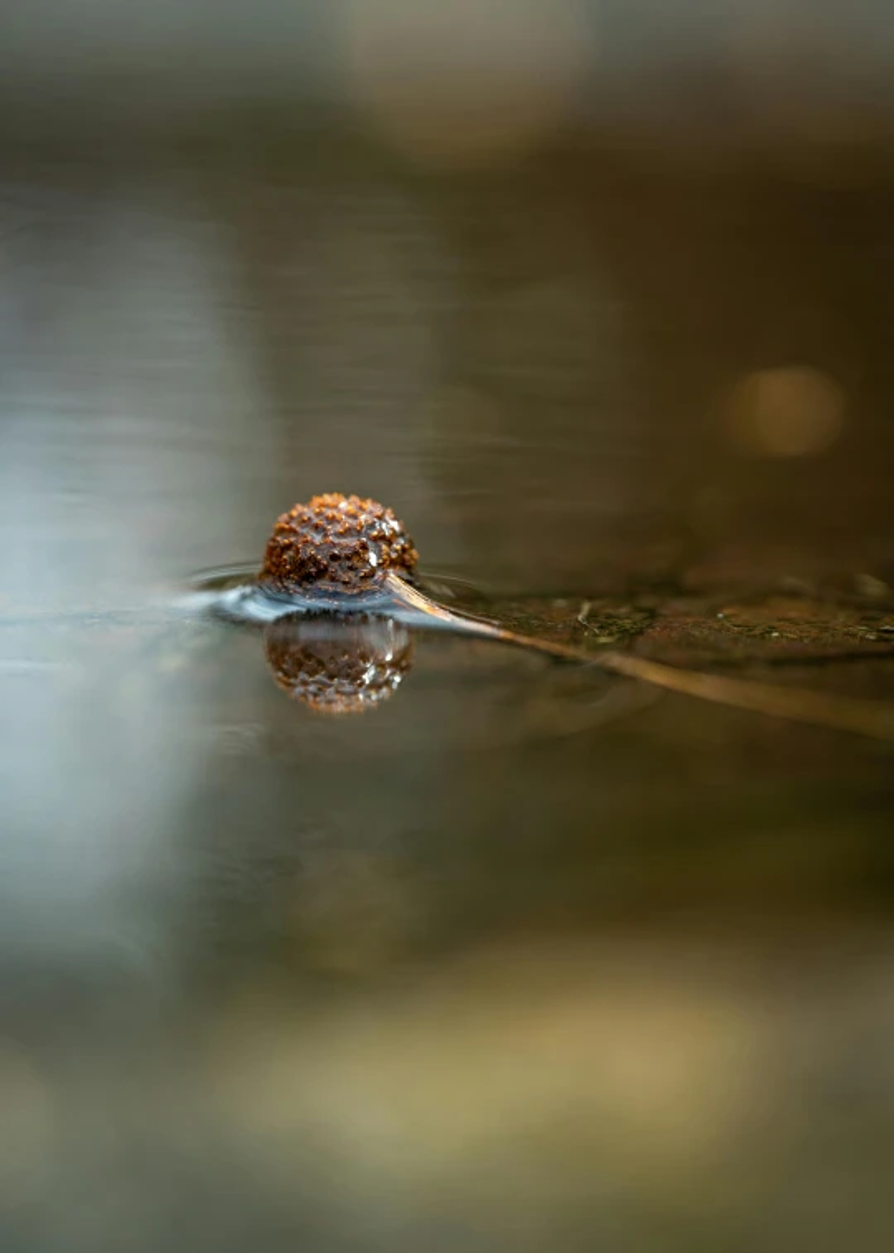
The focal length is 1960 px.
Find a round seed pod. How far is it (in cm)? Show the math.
Location: (336, 547)
Edges: (264, 556), (411, 540)
Apparent span = √((411 − 264)² + (556 − 540)²) = 148 px
True span ≈ 2.4 cm
Distance = focal length × true span / apparent span = 1960 × 2.4 / 148 = 31.8 cm
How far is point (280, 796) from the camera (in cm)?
26.6
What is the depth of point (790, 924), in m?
0.24
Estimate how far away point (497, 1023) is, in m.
0.23
